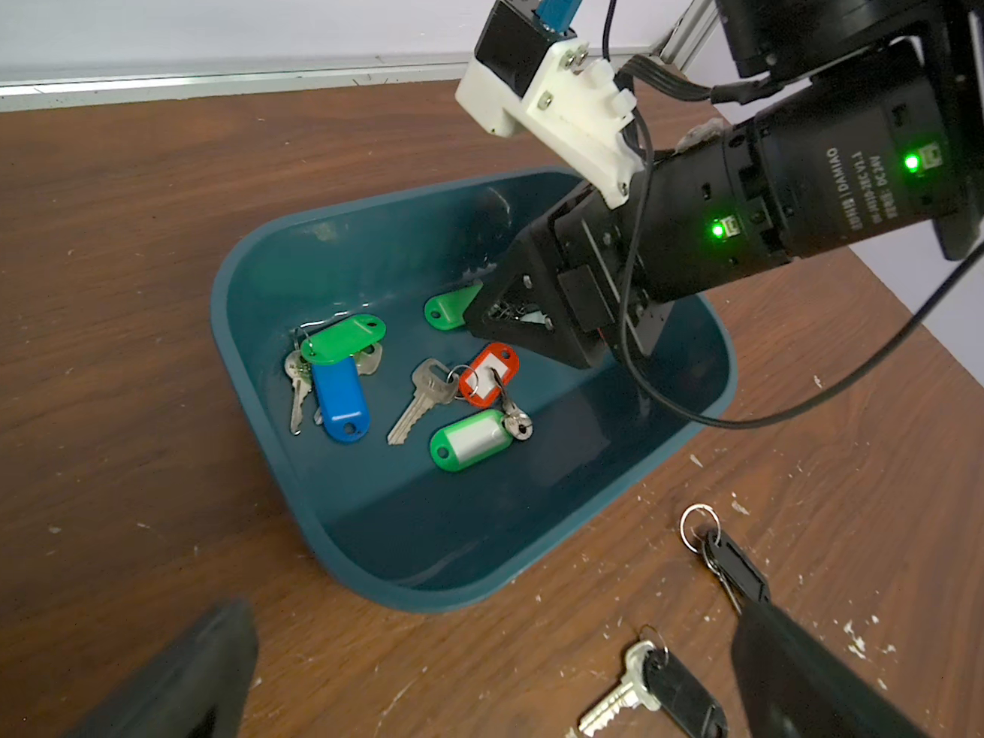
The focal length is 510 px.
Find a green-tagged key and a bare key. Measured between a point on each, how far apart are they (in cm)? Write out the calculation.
Green-tagged key: at (360, 331), depth ~ 27.4 cm
Bare key: at (435, 390), depth ~ 27.9 cm
Difference in the image plane ~ 5.0 cm
Depth difference = 27.9 - 27.4 = 0.5 cm
Total distance = sqrt(difference in the image plane**2 + depth difference**2) = sqrt(5.0**2 + 0.5**2) = 5.0 cm
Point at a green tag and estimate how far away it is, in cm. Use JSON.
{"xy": [445, 309], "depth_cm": 30.6}
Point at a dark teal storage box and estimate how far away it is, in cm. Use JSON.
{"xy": [420, 537], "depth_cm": 23.8}
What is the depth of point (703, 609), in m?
0.272
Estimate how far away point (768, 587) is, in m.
0.290
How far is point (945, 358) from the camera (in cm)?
52.1
